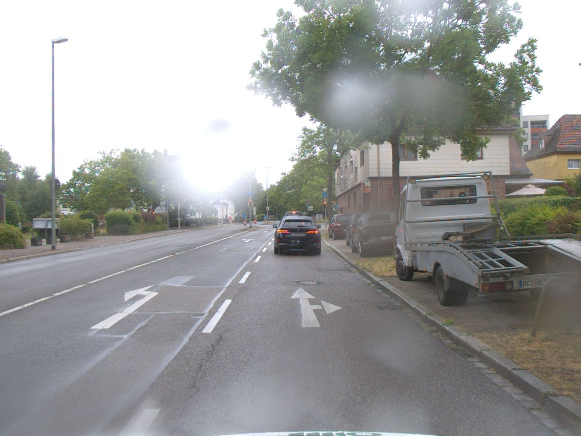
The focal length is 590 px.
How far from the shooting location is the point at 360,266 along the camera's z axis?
1716cm

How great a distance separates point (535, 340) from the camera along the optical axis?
650cm

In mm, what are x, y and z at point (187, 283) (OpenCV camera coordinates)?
(-2328, 1400, 13316)

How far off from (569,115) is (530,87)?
60.7 metres

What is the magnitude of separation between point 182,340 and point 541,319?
4276 millimetres

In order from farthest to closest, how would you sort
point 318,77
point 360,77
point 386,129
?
point 386,129, point 318,77, point 360,77

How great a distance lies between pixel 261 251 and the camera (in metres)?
24.4

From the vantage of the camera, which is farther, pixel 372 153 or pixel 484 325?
pixel 372 153

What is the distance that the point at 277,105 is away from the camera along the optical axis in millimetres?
17955

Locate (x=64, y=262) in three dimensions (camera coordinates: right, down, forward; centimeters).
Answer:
(-779, 146, 2047)

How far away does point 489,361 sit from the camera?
629 cm

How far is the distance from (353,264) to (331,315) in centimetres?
927

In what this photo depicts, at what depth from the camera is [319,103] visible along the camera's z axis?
15.3 m

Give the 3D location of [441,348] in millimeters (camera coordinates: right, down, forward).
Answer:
(1786, 1473, 6904)

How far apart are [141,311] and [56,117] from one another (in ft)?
78.6

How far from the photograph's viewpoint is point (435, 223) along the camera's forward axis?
40.3 feet

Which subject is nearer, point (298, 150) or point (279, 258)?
point (279, 258)

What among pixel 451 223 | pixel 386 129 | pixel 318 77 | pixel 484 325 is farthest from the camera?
pixel 386 129

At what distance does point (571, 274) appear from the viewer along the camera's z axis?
7.71 meters

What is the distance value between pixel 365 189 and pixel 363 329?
1293 inches

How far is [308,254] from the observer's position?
2259 cm

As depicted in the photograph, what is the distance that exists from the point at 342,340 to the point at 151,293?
5.21 meters

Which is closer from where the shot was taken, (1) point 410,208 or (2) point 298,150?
(1) point 410,208
